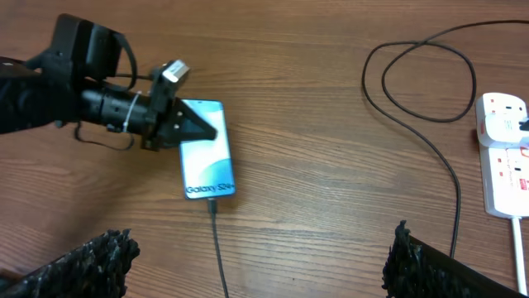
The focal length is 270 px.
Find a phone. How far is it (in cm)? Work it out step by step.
Location: (208, 178)
Edges: (180, 150), (228, 144)
Span in pixels = √((228 − 180)² + (150 − 144)²) = 48 px
True span ≈ 7.3 cm
Distance = focal length × true span / span in pixels = 270 × 7.3 / 48 = 41.1 cm
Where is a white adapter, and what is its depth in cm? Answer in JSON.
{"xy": [500, 108], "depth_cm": 43.8}
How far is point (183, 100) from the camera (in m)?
0.408
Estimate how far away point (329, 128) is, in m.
0.497
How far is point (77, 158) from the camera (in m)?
0.552
